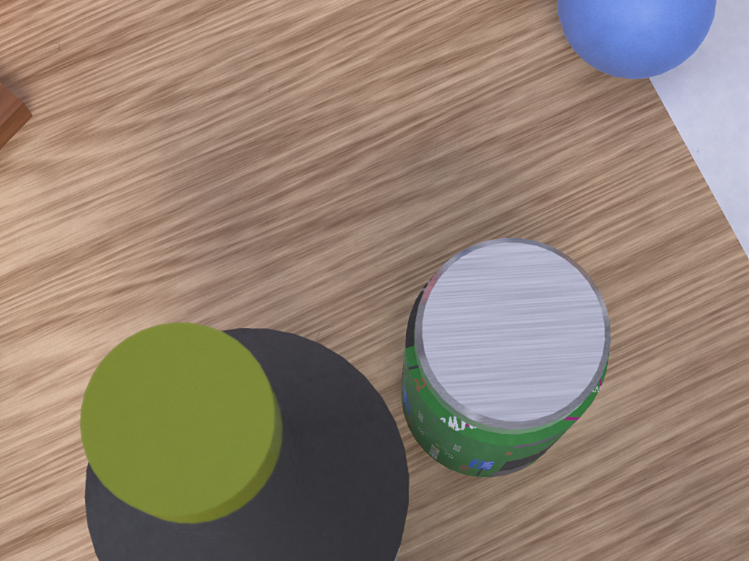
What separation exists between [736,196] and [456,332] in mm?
184

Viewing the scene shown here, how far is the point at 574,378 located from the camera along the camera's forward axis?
39.8 cm

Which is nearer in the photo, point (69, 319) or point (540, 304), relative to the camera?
point (540, 304)

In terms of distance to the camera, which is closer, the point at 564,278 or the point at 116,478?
the point at 116,478

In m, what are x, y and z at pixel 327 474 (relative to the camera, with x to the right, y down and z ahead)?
(-0.010, 0.040, 0.287)

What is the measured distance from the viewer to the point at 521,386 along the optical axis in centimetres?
39.8

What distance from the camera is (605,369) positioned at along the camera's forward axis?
16.48 inches

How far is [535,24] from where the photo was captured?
554mm

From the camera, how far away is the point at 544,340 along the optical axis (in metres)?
0.401

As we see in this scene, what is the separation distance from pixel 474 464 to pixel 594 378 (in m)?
0.085

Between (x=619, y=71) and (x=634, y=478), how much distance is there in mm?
151

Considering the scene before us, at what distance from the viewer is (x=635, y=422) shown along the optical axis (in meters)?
0.516

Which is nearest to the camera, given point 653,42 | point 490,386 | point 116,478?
point 116,478

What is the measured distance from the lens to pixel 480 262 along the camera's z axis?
40.6cm

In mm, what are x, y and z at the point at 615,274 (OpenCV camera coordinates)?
(91, -2, 530)

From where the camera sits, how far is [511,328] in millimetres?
402

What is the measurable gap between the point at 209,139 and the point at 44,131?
6.5 cm
